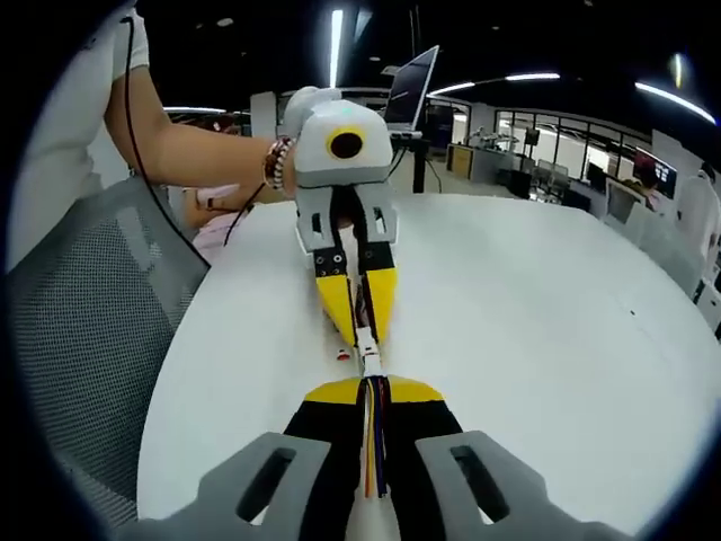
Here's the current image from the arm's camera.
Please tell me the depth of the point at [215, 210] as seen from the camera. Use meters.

0.852

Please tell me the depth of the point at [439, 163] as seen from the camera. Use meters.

5.095

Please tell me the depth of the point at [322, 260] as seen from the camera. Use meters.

0.165

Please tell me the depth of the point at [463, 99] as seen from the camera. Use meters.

4.565

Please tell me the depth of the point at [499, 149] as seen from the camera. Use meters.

4.201

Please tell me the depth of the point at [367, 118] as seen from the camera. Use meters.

0.144

